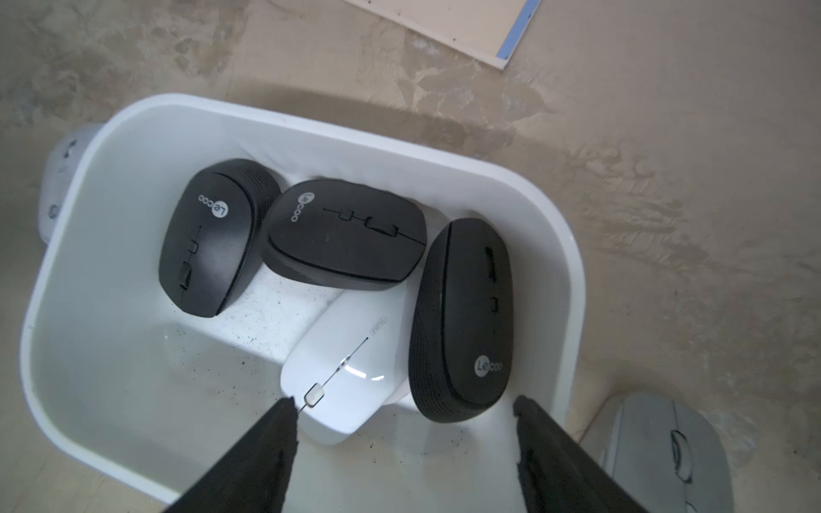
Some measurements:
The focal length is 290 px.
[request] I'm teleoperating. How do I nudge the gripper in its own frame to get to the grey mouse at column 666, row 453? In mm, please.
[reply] right by 125, down by 54, forward by 22
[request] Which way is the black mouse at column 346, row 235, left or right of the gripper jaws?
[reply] left
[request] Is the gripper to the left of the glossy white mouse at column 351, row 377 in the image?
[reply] no
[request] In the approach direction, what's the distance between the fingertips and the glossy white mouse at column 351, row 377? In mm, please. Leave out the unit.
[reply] 52
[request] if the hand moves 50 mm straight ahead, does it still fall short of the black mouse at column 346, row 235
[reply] yes
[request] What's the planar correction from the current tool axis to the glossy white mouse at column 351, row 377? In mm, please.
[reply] left by 31, down by 41
